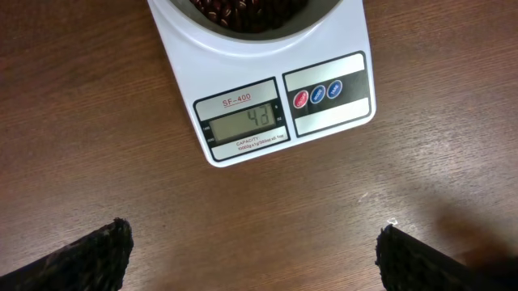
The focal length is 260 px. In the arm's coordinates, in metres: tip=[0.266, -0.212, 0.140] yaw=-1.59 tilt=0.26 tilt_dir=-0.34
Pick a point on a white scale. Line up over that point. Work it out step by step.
White scale: pixel (267, 90)
Going straight down, the gripper lands at: (245, 153)
Offset right in the picture ≈ 0.017 m
Offset up in the picture ≈ 0.053 m
Picture right, in the arm's axes = (cos(yaw), sin(yaw)) = (cos(-1.59), sin(-1.59)) = (-0.019, -1.000)
Picture up, in the arm's axes = (-sin(yaw), cos(yaw)) = (1.000, -0.019)
Move = offset right × picture right + offset up × picture up = 0.017 × (-0.019, -1.000) + 0.053 × (1.000, -0.019) = (0.053, -0.018) m
Goal = tip + move = (0.266, -0.212) + (0.053, -0.018) = (0.319, -0.230) m
Distance to move = √(0.053² + (-0.018)²) = 0.056 m
Lined up already (within 0.02 m)? 0.056 ≥ 0.02, so no
